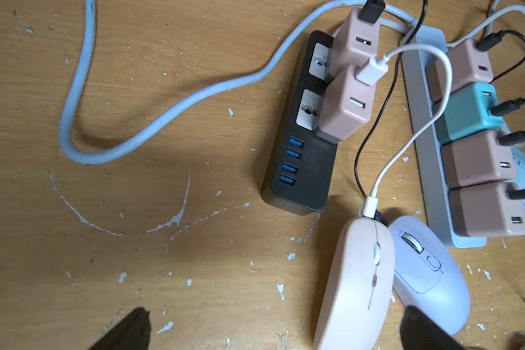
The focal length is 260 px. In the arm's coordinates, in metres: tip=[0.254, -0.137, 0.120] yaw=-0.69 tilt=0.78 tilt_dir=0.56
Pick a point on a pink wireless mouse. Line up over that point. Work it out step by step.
Pink wireless mouse: at (355, 303)
Spot straight below the gripper: (226, 281)
Error right in the picture ≈ 0.084 m
Error up in the picture ≈ -0.011 m
Picture right, in the arm's axes = (cos(yaw), sin(yaw)) = (cos(-0.69), sin(-0.69)) = (0.771, -0.637)
Picture up, in the arm's axes = (-sin(yaw), cos(yaw)) = (0.637, 0.771)
Move = error right · picture right + error up · picture up = 0.084 · (0.771, -0.637) + (-0.011) · (0.637, 0.771) = (0.058, -0.062) m
Target = tip + move = (0.254, -0.137) + (0.058, -0.062) = (0.312, -0.199) m
Distance to move = √(0.058² + (-0.062)²) = 0.085 m
Lined up before the move (within 0.02 m)? 0.085 ≥ 0.02, so no
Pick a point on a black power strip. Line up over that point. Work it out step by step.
Black power strip: at (295, 189)
Spot straight below the gripper: (226, 281)
Error right in the picture ≈ 0.046 m
Error up in the picture ≈ 0.065 m
Picture right, in the arm's axes = (cos(yaw), sin(yaw)) = (cos(-0.69), sin(-0.69)) = (0.771, -0.637)
Picture up, in the arm's axes = (-sin(yaw), cos(yaw)) = (0.637, 0.771)
Move = error right · picture right + error up · picture up = 0.046 · (0.771, -0.637) + 0.065 · (0.637, 0.771) = (0.077, 0.021) m
Target = tip + move = (0.254, -0.137) + (0.077, 0.021) = (0.331, -0.116) m
Distance to move = √(0.077² + 0.021²) = 0.080 m
Lined up before the move (within 0.02 m)? 0.080 ≥ 0.02, so no
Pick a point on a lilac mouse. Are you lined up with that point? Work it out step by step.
Lilac mouse: at (428, 284)
Spot straight below the gripper: (226, 281)
Error right in the picture ≈ 0.162 m
Error up in the picture ≈ -0.003 m
Picture right, in the arm's axes = (cos(yaw), sin(yaw)) = (cos(-0.69), sin(-0.69)) = (0.771, -0.637)
Picture up, in the arm's axes = (-sin(yaw), cos(yaw)) = (0.637, 0.771)
Move = error right · picture right + error up · picture up = 0.162 · (0.771, -0.637) + (-0.003) · (0.637, 0.771) = (0.123, -0.106) m
Target = tip + move = (0.254, -0.137) + (0.123, -0.106) = (0.377, -0.243) m
Distance to move = √(0.123² + (-0.106)²) = 0.162 m
Lined up (within 0.02 m)? 0.162 ≥ 0.02, so no
